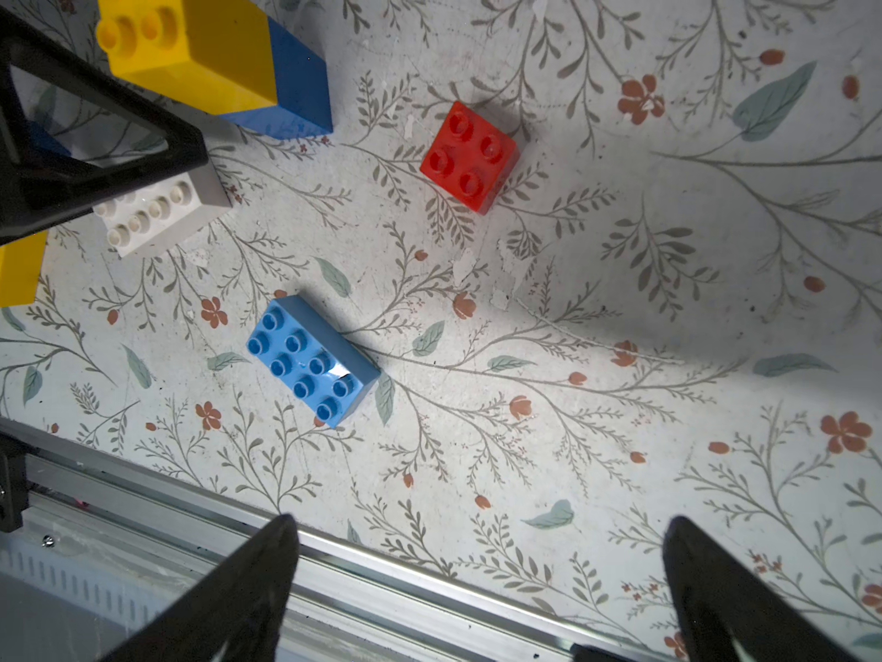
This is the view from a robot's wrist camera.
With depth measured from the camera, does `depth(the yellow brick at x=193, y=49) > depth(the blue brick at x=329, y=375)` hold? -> no
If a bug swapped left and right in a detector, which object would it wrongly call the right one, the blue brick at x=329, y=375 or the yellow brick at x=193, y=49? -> the yellow brick
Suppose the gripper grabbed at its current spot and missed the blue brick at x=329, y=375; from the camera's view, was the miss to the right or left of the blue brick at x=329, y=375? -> right
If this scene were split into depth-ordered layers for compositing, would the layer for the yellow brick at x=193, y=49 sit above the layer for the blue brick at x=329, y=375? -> yes
